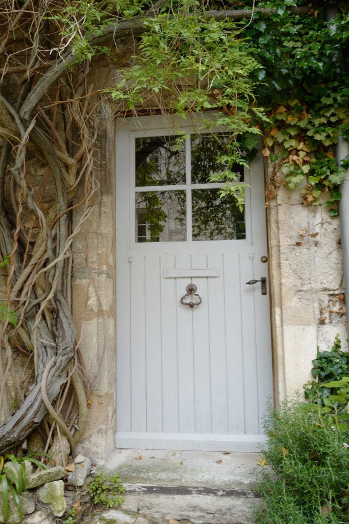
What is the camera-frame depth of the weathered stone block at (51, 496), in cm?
205.3
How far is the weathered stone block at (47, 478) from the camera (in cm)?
208.8
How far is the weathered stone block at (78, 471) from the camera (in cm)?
223.8
